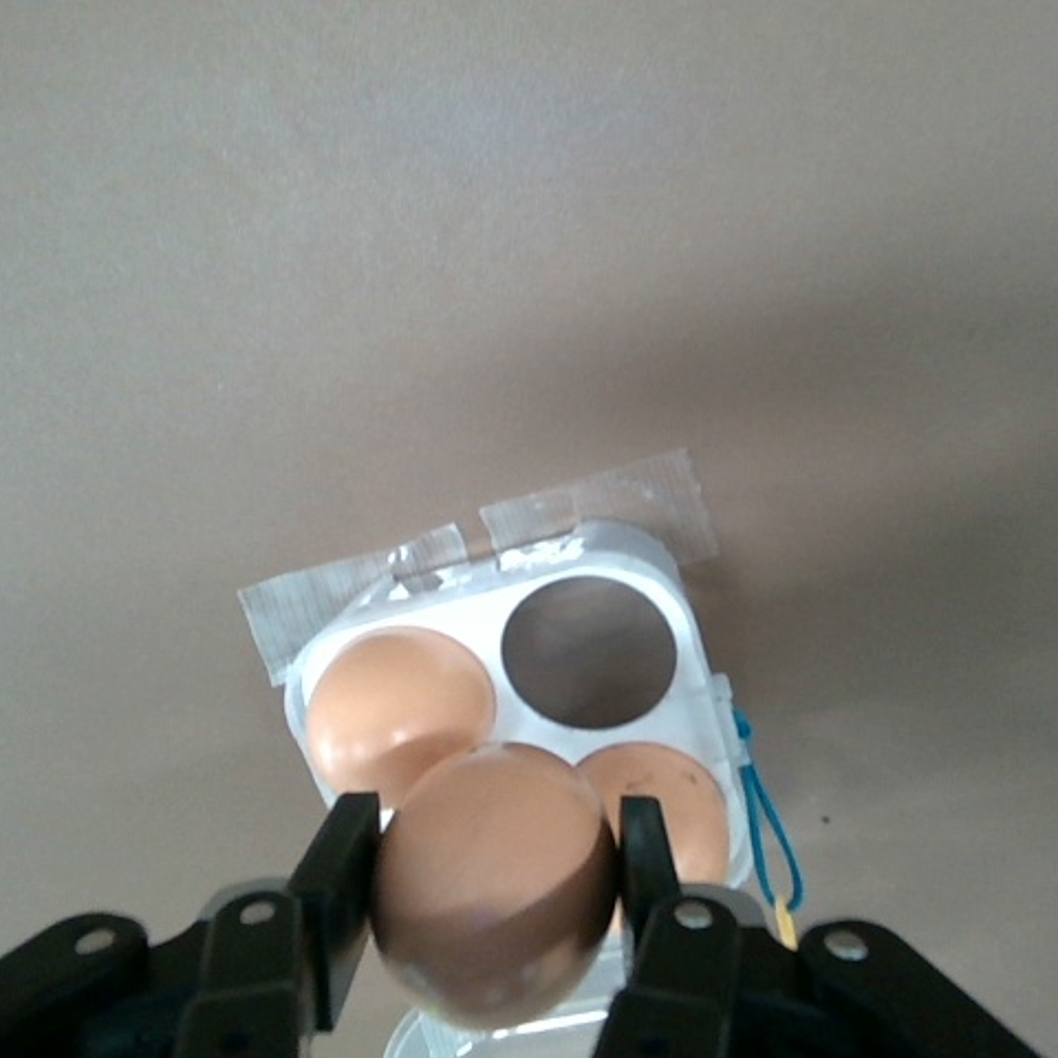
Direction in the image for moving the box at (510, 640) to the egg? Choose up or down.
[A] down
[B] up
A
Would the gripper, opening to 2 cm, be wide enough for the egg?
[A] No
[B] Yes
A
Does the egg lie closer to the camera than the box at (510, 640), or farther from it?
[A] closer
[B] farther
A
